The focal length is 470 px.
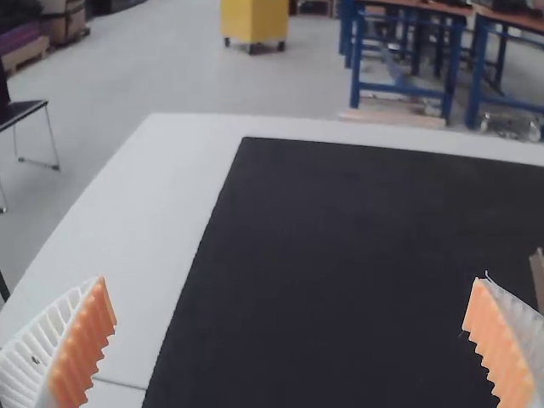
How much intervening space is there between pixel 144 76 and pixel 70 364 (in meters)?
3.601

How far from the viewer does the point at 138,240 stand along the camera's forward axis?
658 millimetres

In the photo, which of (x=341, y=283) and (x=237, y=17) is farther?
(x=237, y=17)

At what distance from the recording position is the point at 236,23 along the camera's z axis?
381.6 centimetres

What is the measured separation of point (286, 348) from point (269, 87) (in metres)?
2.848

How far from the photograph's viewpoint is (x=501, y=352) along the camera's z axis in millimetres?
101

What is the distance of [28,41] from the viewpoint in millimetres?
3731

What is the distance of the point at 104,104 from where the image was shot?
9.521 ft

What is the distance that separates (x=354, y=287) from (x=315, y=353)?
0.404ft

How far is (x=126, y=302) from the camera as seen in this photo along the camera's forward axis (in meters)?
0.551

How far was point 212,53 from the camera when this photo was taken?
3868 mm

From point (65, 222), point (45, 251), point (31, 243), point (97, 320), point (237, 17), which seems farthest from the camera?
point (237, 17)

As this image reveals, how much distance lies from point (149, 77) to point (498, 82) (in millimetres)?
2805

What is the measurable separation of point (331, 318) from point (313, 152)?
17.34 inches

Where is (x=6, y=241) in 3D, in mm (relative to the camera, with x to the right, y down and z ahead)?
(-1248, 128, 1669)

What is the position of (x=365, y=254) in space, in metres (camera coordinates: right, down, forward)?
(0.102, 0.059, 0.651)

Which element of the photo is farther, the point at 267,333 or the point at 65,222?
the point at 65,222

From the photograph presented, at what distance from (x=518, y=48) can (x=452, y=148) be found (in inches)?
216.02

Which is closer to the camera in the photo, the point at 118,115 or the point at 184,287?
the point at 184,287

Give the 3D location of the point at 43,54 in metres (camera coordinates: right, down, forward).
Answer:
(-2.711, -1.713, 4.119)

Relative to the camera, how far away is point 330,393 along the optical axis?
1.483 ft

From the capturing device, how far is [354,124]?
104.7cm

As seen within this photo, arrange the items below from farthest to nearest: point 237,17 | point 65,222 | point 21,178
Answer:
1. point 237,17
2. point 21,178
3. point 65,222
